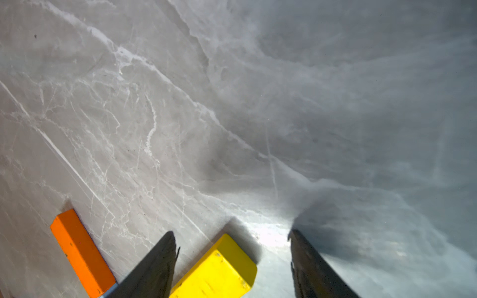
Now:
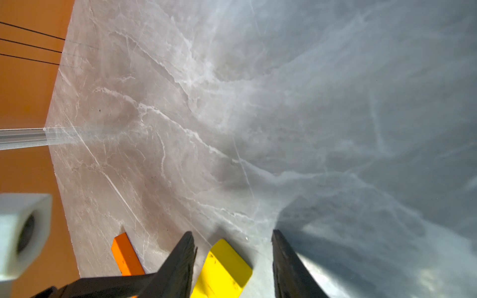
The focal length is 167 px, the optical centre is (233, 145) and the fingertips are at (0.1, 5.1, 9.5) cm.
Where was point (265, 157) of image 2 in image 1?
[303, 160]
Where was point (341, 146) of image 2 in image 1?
[396, 167]
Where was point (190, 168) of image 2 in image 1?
[195, 151]
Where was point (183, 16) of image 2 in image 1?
out of view
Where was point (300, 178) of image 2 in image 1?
[339, 188]
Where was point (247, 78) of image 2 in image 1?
[306, 63]
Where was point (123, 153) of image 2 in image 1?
[78, 110]
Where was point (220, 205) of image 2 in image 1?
[230, 200]
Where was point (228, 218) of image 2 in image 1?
[237, 214]
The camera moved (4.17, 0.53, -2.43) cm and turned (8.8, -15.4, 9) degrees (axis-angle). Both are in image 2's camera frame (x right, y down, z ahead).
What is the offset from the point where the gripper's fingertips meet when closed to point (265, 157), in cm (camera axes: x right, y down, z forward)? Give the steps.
In image 1: (303, 160)
Lens distortion: small
Without the rotation = (303, 160) rotated by (-8.8, 15.4, -9) degrees = (371, 174)
Disparity in x = 371 - 265 = 106 px
Pixels from centre = 371 - 233 = 138 px
Depth = (focal length * move right - pixels from centre * move ahead) / disparity = (167 * 4.17 - 138 * (-2.43)) / 106 = (696.39 - (-335.34)) / 106 = 1031.73 / 106 = 9.7 cm
Right of the camera = (x - centre x) * depth / focal length = (265 - 233) * 9.7 / 167 = 1.9 cm
Down from the camera = (y - centre y) * depth / focal length = (157 - 145) * 9.7 / 167 = 0.7 cm
Offset = (right, down, depth) - fingertips = (1.9, 0.7, 9.7) - (0.1, 5.1, 9.5) = (1.8, -4.4, 0.2) cm
Between the fingers? no
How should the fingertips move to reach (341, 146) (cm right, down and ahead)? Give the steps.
In image 1: (396, 167)
Lens distortion: small
Without the rotation = (396, 167) rotated by (-8.8, 15.4, -9) degrees = (531, 166)
Disparity in x = 531 - 341 = 190 px
Pixels from centre = 531 - 233 = 298 px
Depth = (focal length * move right - pixels from centre * move ahead) / disparity = (167 * 4.17 - 298 * (-2.43)) / 190 = (696.39 - (-724.14)) / 190 = 1420.53 / 190 = 7.5 cm
Right of the camera = (x - centre x) * depth / focal length = (341 - 233) * 7.5 / 167 = 4.9 cm
Down from the camera = (y - centre y) * depth / focal length = (146 - 145) * 7.5 / 167 = 0.0 cm
Offset = (right, down, depth) - fingertips = (4.9, 0.0, 7.5) - (0.1, 5.1, 9.5) = (4.8, -5.1, -2.0) cm
Between the fingers? no
